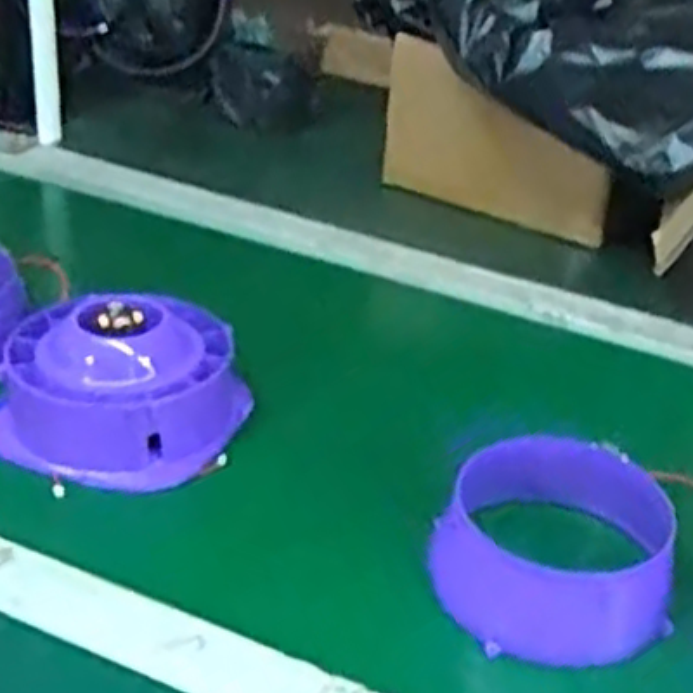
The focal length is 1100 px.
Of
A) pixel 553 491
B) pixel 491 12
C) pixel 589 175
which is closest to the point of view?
pixel 553 491

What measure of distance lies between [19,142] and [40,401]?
484mm

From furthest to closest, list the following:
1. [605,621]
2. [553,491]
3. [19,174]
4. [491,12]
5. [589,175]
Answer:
[19,174] > [589,175] > [491,12] > [553,491] > [605,621]

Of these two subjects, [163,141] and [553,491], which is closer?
[553,491]

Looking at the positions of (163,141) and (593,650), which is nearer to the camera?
(593,650)

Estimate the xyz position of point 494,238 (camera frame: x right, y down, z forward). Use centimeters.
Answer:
(13.1, -9.6, 96.2)

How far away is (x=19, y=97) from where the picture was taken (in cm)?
103.9

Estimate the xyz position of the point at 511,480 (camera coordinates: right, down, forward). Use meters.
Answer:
(0.092, 0.075, 0.608)

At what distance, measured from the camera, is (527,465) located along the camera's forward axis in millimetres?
602

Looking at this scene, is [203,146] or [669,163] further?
[203,146]

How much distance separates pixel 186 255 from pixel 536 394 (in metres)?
0.33

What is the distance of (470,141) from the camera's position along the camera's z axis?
93.6 cm

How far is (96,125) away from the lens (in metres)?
1.07

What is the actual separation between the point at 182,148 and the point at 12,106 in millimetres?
158

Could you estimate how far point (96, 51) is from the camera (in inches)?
44.65

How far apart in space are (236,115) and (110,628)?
0.69m

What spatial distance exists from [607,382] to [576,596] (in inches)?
18.41

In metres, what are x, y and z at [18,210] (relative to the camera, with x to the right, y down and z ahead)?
(-0.284, -0.119, 0.981)

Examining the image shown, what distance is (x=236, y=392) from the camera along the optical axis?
0.68m

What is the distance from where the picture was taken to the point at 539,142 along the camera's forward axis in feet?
2.96

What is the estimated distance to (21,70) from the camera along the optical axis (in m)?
1.03

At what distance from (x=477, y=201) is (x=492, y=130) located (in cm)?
6.5

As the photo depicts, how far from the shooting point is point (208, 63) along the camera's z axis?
1.10m
